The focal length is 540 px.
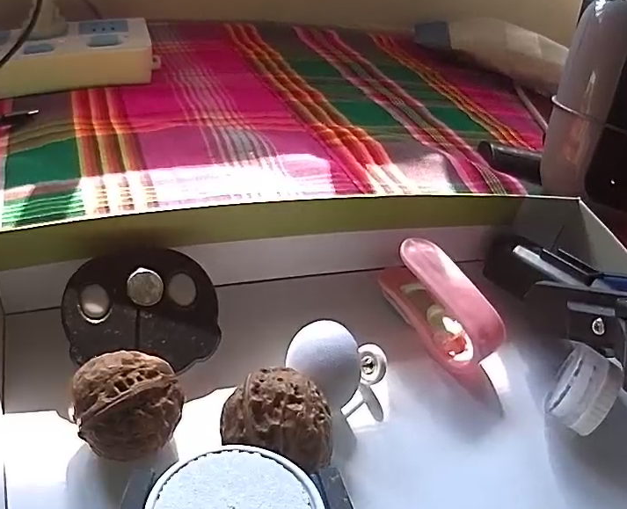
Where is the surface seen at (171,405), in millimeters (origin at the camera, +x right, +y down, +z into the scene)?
(-35, 37, 127)

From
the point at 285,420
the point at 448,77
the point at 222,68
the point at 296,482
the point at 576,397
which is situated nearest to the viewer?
the point at 296,482

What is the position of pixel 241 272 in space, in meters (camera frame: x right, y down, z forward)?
(-0.025, 0.006, 0.185)

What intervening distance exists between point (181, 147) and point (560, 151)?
204 millimetres

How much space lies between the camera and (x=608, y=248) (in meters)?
0.214

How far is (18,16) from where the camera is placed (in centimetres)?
36.6

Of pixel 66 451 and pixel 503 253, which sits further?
pixel 503 253

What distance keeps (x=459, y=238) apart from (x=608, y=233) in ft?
0.231

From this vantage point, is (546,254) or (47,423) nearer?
(47,423)

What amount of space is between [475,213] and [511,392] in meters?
0.072

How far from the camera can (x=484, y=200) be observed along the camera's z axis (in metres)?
0.208

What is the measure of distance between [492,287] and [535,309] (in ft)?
0.108

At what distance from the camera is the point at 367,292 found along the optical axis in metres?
0.200

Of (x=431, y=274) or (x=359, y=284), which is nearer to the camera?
(x=431, y=274)

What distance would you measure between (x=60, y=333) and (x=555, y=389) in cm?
17.3

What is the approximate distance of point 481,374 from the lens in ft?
0.597

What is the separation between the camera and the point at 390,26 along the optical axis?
509mm

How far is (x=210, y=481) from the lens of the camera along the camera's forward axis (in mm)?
95

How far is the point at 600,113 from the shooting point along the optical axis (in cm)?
25.3

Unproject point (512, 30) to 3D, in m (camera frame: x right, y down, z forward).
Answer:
(0.187, -0.211, 0.449)

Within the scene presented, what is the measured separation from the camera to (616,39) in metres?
0.234

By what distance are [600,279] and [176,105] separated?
0.238 m

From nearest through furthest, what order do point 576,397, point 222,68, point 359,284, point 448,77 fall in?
1. point 576,397
2. point 359,284
3. point 222,68
4. point 448,77
